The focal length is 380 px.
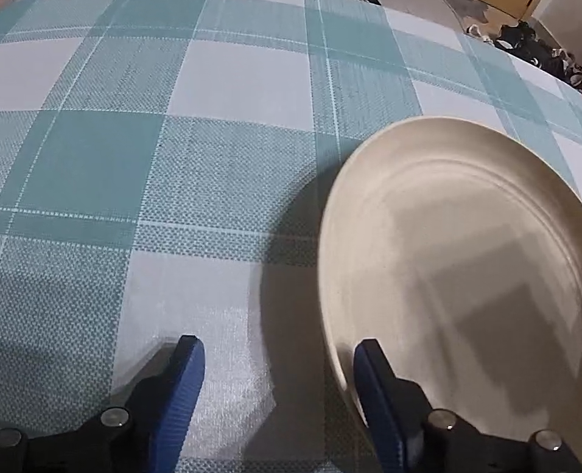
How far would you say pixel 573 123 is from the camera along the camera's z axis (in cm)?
31.8

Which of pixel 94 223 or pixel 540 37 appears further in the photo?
pixel 540 37

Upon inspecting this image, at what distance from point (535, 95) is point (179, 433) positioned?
42.1cm

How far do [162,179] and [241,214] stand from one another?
0.041m

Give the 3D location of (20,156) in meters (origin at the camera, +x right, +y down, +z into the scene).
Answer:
(-0.142, -0.044, 0.155)

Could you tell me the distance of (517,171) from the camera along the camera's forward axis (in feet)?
0.677

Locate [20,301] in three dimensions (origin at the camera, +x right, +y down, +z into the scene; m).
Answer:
(-0.113, 0.026, 0.124)

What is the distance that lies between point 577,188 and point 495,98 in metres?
0.108

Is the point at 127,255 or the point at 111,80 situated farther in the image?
the point at 111,80

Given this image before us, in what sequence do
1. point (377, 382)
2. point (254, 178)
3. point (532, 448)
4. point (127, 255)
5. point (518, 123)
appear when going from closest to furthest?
point (532, 448)
point (377, 382)
point (127, 255)
point (254, 178)
point (518, 123)

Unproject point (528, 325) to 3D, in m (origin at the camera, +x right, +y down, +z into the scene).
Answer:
(0.128, 0.047, 0.167)

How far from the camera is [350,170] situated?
0.530 ft

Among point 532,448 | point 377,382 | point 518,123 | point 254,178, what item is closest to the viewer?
point 532,448

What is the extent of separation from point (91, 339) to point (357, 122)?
18.2 centimetres

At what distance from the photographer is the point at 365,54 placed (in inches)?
10.10

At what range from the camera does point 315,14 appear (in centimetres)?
27.3

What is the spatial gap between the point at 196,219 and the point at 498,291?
0.155 metres

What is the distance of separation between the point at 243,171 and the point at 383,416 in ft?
0.428

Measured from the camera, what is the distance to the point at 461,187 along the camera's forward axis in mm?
201

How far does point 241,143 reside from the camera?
0.186m

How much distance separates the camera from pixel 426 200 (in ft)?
0.619

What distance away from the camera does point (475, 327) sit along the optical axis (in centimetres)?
16.0

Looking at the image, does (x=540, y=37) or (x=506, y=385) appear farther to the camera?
(x=540, y=37)
